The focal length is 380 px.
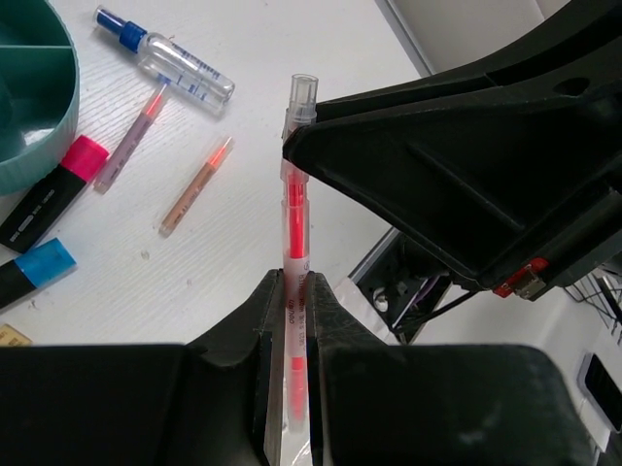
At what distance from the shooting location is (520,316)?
0.615 meters

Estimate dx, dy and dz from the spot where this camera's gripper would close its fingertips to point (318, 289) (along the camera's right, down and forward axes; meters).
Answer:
(0.007, 0.000, -0.032)

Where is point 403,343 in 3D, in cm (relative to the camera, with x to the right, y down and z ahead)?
(11.4, 13.3, 48.0)

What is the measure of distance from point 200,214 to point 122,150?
87mm

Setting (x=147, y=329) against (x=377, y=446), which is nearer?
(x=377, y=446)

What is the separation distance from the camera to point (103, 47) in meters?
0.343

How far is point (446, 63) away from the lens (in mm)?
610

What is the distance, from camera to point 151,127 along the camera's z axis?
1.168 feet

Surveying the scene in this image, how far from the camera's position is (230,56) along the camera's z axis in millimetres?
410

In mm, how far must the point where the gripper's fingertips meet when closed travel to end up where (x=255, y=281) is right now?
248

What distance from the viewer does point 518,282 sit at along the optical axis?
0.130 m

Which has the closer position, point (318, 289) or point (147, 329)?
point (318, 289)

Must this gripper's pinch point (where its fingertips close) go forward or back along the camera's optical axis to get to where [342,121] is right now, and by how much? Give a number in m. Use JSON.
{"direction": "back", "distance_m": 0.036}

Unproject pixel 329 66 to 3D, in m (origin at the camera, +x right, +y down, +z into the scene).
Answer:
(0.020, -0.219, 0.483)

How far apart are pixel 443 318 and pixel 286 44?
1.346ft

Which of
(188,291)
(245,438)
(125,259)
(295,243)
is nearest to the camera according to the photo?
(245,438)

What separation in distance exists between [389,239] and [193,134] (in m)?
0.264

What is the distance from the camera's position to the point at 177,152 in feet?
1.198

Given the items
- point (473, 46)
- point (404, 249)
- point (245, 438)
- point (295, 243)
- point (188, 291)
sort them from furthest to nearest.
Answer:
point (473, 46)
point (404, 249)
point (188, 291)
point (295, 243)
point (245, 438)

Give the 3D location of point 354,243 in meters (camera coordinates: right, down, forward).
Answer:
(0.049, 0.006, 0.463)

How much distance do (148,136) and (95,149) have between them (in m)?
0.052

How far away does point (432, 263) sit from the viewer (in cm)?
45.0

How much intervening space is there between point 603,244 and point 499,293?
0.035 meters

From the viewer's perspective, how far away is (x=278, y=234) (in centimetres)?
41.1

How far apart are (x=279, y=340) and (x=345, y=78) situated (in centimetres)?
46.1

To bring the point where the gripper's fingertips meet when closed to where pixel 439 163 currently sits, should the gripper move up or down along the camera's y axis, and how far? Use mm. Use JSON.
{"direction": "up", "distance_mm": 40}

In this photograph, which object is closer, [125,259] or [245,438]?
[245,438]
